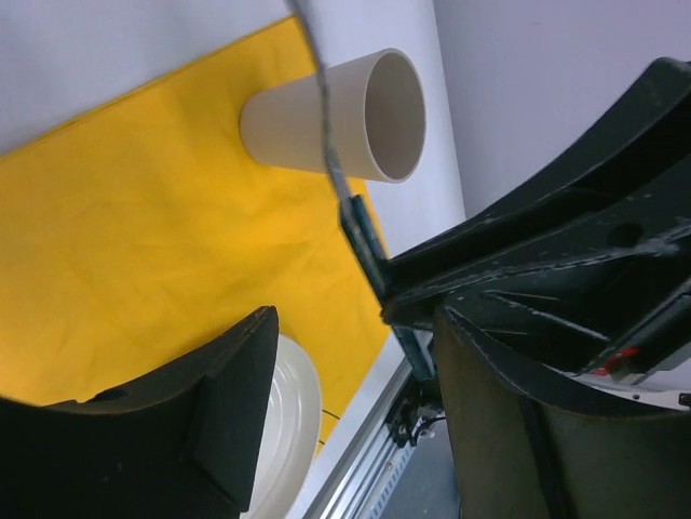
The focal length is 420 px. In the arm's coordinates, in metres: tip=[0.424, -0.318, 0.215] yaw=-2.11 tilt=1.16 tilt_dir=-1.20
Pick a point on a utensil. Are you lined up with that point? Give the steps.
Utensil: at (362, 233)
Where the gripper would land if lowered straight down: (109, 280)
Gap right in the picture ~ -0.012 m (measured parallel to the ground, though from here the point appears right of the landing spot)
Gap up in the picture ~ 0.029 m
Picture right, in the arm's axes = (cos(yaw), sin(yaw)) = (cos(-2.11), sin(-2.11)) = (-0.513, -0.858)
Picture up, in the arm's axes = (-sin(yaw), cos(yaw)) = (0.858, -0.513)
Move = gap right * picture right + gap up * picture up = -0.012 * (-0.513, -0.858) + 0.029 * (0.858, -0.513) = (0.031, -0.005) m
Goal = tip + move = (0.424, -0.318) + (0.031, -0.005) = (0.455, -0.323) m
Distance to move = sqrt(0.031**2 + (-0.005)**2) = 0.031 m
Lined up (within 0.02 m)? 0.031 >= 0.02, so no
